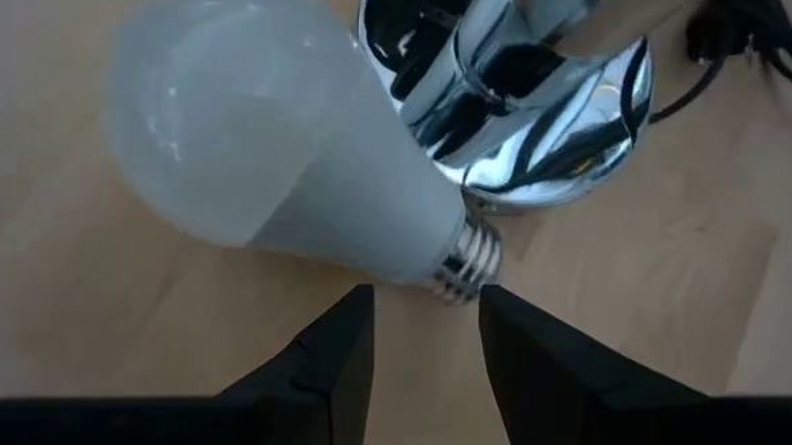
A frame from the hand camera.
Q: What is the bulb located at column 266, row 151's position relative to the fingertips, in the tool frame in m? Roughly is fine. Number only. Count right and up and forward as positive.
A: (-0.03, +0.04, -0.01)
